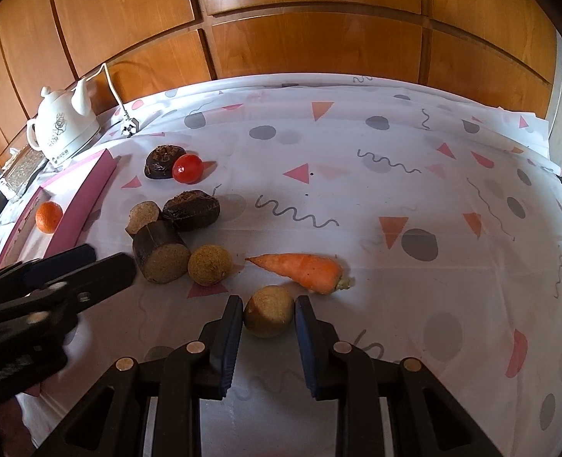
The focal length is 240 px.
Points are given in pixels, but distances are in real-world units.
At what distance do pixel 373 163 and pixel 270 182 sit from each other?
9.9cm

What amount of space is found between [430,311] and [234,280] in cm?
12.3

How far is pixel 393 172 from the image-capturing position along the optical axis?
0.20 metres

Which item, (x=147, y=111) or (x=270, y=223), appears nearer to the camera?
(x=270, y=223)

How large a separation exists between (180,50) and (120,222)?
1.177ft

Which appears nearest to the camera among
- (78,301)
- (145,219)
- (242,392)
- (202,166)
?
(78,301)

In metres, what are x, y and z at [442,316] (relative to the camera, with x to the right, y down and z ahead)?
(0.099, 0.051, 0.111)

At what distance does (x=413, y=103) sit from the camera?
11.11 inches

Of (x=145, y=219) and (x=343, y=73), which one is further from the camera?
(x=343, y=73)

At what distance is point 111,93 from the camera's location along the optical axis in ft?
1.24

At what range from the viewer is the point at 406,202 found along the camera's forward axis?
173mm

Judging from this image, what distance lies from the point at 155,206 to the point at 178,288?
0.07 meters

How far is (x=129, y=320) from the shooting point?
0.406ft

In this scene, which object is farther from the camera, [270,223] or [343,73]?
[343,73]

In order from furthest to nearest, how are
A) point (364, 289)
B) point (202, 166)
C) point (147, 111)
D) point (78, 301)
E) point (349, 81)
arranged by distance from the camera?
1. point (147, 111)
2. point (349, 81)
3. point (202, 166)
4. point (364, 289)
5. point (78, 301)

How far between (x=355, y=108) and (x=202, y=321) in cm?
26.4

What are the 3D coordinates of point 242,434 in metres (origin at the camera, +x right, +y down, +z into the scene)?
(-0.017, 0.099, 0.081)

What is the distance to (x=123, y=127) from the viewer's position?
0.31 meters

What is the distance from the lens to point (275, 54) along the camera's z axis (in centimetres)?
32.6

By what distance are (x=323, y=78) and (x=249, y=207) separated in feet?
0.95

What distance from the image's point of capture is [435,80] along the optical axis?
29.5 centimetres

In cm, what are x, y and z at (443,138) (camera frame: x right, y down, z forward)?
(20.2, -11.3, 22.7)

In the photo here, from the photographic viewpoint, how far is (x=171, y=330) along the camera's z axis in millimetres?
121
